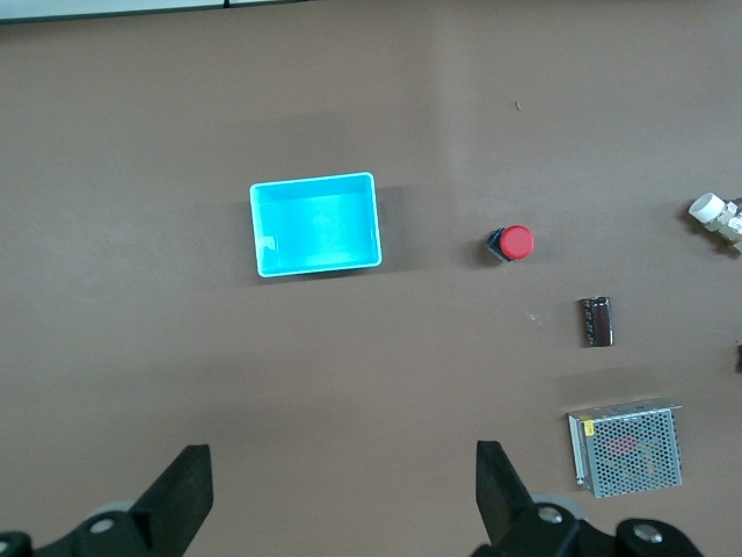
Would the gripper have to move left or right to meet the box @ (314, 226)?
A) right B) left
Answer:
B
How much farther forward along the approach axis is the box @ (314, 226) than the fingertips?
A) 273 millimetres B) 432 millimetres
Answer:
B
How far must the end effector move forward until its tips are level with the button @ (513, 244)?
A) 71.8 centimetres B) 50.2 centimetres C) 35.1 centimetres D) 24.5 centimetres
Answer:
C
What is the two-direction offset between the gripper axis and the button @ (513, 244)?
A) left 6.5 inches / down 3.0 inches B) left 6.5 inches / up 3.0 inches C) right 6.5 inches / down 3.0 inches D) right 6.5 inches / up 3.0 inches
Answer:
D
